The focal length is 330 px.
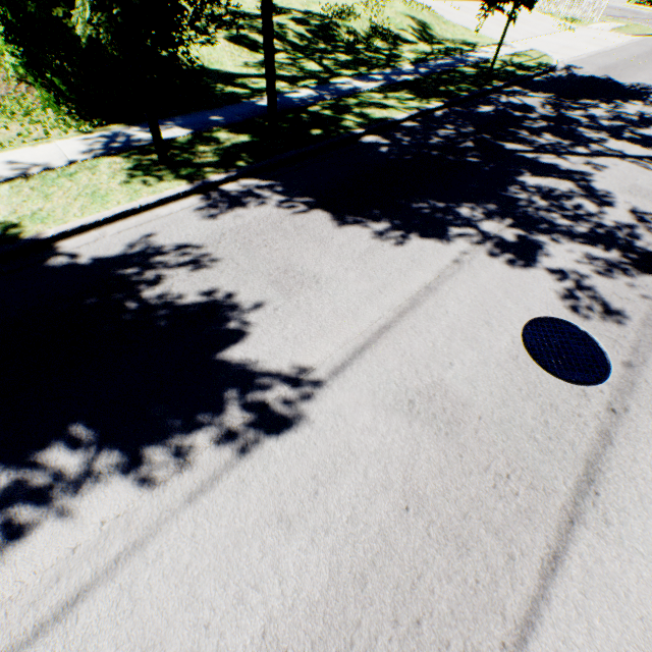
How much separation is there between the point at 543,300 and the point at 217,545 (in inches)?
211

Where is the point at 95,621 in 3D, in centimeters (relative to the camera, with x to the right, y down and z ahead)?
(-177, 227, 250)

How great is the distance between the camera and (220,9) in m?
13.4

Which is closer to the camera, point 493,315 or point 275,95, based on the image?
point 493,315

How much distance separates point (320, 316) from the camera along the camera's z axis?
4.54 m

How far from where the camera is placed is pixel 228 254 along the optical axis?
522 cm

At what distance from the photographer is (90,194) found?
580cm

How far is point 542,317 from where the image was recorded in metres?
4.80

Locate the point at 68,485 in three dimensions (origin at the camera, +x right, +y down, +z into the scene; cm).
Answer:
(-241, 149, 305)

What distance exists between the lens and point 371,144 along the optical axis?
320 inches

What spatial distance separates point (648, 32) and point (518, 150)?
2509 centimetres

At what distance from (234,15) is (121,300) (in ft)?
16.6

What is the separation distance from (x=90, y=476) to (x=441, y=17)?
24.8 metres

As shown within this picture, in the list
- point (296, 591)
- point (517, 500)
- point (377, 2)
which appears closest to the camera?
point (296, 591)

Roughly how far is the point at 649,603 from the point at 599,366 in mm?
2531

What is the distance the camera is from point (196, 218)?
576 centimetres

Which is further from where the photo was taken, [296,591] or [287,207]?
[287,207]

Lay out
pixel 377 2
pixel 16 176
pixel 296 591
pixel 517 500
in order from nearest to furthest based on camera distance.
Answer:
1. pixel 296 591
2. pixel 517 500
3. pixel 16 176
4. pixel 377 2

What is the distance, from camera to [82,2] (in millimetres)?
3865

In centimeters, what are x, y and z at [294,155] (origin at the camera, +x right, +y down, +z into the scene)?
(-70, -382, 730)

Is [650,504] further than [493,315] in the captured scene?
No

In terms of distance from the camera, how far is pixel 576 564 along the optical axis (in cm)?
295

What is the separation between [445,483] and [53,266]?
5.97 m
